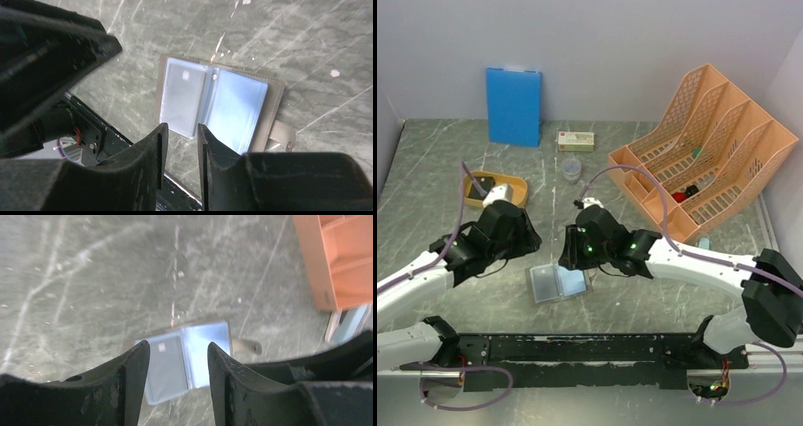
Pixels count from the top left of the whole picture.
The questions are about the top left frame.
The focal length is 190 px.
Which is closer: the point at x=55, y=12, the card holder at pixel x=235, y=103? point at x=55, y=12
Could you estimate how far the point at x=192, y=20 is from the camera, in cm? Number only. 23.4
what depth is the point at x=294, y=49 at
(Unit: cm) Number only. 18.8
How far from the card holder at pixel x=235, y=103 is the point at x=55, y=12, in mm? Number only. 179
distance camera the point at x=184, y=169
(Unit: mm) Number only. 282
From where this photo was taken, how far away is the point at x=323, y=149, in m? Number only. 0.191
